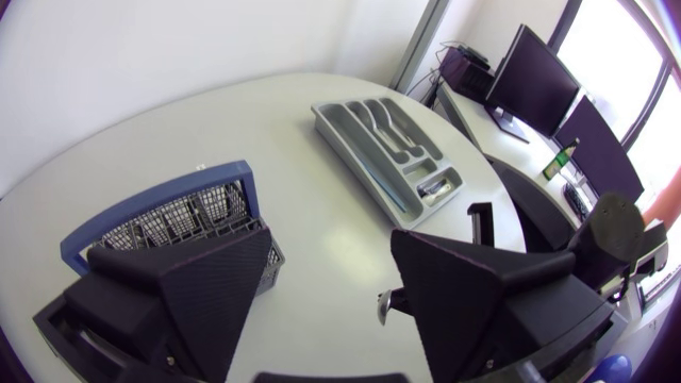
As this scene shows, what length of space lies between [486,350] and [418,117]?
0.836 metres

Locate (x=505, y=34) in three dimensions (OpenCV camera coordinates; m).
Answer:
(1.426, -1.130, 1.324)

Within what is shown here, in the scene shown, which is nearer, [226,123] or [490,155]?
[226,123]

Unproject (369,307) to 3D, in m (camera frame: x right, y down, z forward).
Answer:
(0.064, 0.217, 0.343)

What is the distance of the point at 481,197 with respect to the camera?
1.985 ft

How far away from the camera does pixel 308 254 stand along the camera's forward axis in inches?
15.01

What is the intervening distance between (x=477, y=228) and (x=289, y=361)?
29.6 centimetres

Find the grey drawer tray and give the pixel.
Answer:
(389, 150)

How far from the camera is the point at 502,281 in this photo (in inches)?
1.59

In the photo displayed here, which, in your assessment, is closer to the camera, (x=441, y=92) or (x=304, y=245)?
(x=304, y=245)

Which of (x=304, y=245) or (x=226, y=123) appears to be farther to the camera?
(x=226, y=123)

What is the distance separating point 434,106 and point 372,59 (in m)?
0.590

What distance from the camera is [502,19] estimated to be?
1.281 metres

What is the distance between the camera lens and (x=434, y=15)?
25.74 inches

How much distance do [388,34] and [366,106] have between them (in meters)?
0.612

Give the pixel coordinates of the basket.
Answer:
(182, 218)

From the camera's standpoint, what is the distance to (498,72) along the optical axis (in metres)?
0.842

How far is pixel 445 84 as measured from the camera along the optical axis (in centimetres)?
116.8

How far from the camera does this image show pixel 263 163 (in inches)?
18.95
